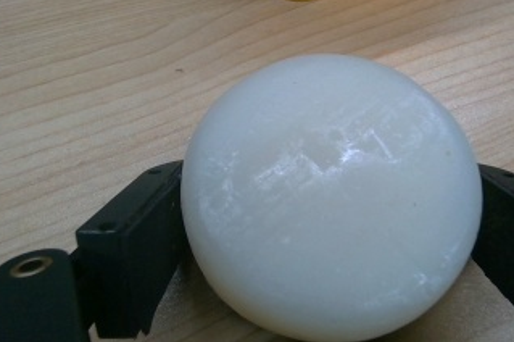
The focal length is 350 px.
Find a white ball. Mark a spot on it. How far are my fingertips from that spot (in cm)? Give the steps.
Where the fingertips would meet: pixel (321, 184), depth ≈ 11.4 cm
White ball: pixel (332, 184), depth ≈ 6.9 cm
Ahead = object depth - fingertip depth = 6.9 - 11.4 = -4.5 cm
Right of the fingertips ≈ -0.2 cm
Down from the fingertips ≈ -0.3 cm
Distance = √(ahead² + right² + down²) = √((-4.5)² + (-0.2)² + (-0.3)²) = 4.5 cm
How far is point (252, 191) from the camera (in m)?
0.069
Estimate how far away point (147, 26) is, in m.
0.140
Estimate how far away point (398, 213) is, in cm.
6.8
